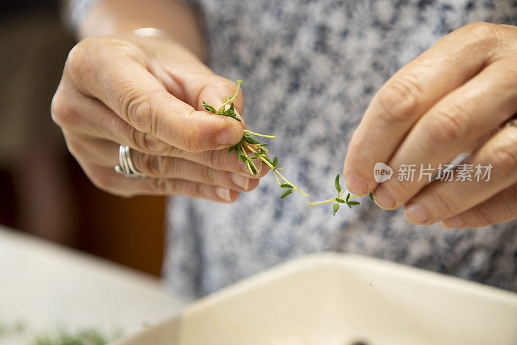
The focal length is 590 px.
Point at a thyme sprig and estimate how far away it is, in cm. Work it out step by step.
Position in the image: (273, 164)
Endpoints: (202, 103), (351, 207)
Size in the image = √((351 − 202)² + (207 − 103)²) = 182 px
Real size ≈ 9.0 cm
Depth = focal length × real size ÷ size in the image = 590 × 9.0 ÷ 182 = 29.2 cm
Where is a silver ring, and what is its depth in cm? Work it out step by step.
Position in the image: (126, 164)
Endpoints: (119, 147), (133, 177)
Size in the image = √((133 − 119)² + (177 − 147)²) = 33 px
Real size ≈ 1.9 cm
Depth = focal length × real size ÷ size in the image = 590 × 1.9 ÷ 33 = 34.0 cm
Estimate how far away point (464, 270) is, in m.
0.428
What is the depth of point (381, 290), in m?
0.417
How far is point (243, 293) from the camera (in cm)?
40.5
